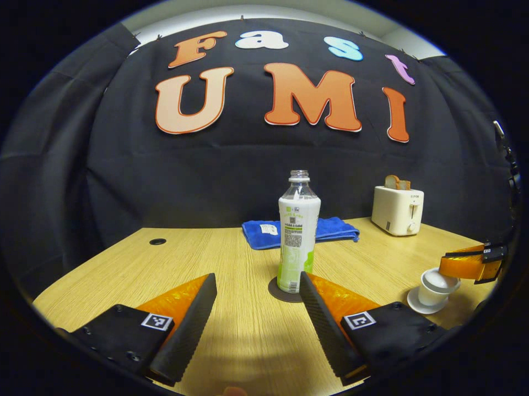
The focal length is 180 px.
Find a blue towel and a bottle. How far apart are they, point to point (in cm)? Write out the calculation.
Blue towel: at (262, 231), depth ≈ 45.3 cm
Bottle: at (298, 202), depth ≈ 20.7 cm
Difference across the image ≈ 9.4 cm
Depth difference = 45.3 - 20.7 = 24.6 cm
Total distance = sqrt(difference across the image^2 + depth difference^2) = sqrt(9.4^2 + 24.6^2) = 26.3 cm
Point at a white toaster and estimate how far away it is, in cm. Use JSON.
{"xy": [397, 212], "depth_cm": 37.4}
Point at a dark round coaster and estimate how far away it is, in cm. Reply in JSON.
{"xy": [291, 297], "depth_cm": 21.0}
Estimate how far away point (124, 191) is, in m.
0.493
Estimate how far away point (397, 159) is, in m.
0.522
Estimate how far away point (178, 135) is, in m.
0.473
